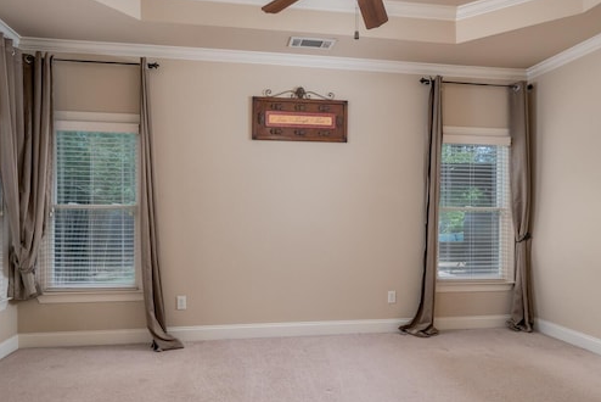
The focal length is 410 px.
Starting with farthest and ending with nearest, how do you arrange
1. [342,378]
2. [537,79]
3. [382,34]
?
[537,79] > [382,34] > [342,378]

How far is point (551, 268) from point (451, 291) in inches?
38.2

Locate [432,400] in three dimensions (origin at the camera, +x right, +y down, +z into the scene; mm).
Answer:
(861, 1302, 2690)

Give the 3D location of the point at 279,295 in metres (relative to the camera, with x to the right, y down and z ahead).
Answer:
(-0.21, 0.93, 4.01)

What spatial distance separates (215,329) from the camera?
3876 millimetres

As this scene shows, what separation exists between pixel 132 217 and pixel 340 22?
2554mm

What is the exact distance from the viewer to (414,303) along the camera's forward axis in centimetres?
426

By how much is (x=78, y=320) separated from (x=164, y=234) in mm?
1090

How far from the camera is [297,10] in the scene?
11.4 feet

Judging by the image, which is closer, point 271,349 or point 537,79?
point 271,349

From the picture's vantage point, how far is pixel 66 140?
12.2 feet

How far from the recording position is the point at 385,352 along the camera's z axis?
3578 millimetres

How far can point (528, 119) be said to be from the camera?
4.37 metres

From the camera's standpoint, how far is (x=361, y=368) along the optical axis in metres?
3.21

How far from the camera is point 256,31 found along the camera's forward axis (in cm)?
347

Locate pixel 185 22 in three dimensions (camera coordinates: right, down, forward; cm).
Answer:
(-93, -143, 333)

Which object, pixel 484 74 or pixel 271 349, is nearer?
pixel 271 349

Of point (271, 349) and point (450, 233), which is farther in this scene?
point (450, 233)

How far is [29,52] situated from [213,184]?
197 cm

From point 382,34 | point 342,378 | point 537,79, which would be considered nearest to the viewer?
point 342,378

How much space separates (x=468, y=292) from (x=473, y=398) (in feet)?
5.92

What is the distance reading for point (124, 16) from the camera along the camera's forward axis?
3.20 metres

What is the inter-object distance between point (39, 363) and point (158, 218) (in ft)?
4.88
